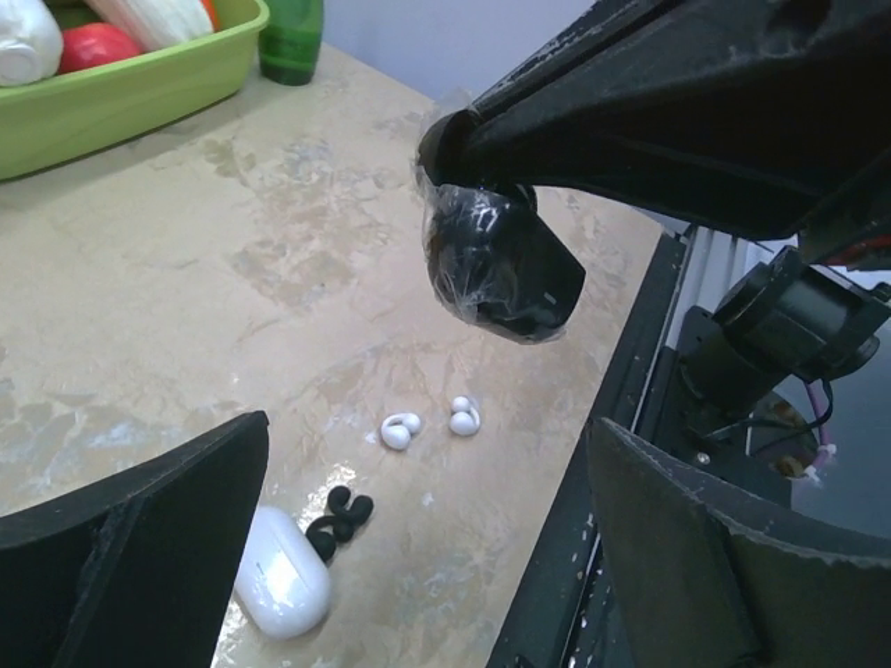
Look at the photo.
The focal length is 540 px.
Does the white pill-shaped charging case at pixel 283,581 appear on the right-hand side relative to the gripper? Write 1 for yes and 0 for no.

0

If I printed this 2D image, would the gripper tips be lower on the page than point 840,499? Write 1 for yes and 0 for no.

0.

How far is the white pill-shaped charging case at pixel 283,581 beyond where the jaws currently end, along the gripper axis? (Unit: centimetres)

0.6 cm ahead.

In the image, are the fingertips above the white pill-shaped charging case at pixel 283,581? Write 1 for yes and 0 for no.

1.

